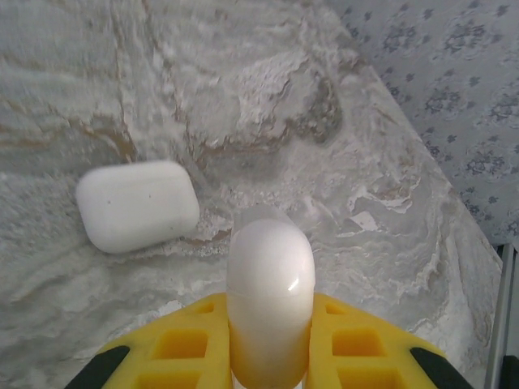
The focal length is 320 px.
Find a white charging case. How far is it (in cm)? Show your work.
Location: (269, 276)
Endpoints: (227, 296), (313, 298)
Apparent size = sqrt((313 - 227)^2 + (298 - 296)^2) = 86 px
Physical size: about 2.0 cm
Distance = focal length * physical size / apparent size = 320 * 2.0 / 86 = 7.4 cm
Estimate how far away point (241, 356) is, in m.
0.072
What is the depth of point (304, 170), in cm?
27.6
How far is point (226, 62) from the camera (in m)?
0.271
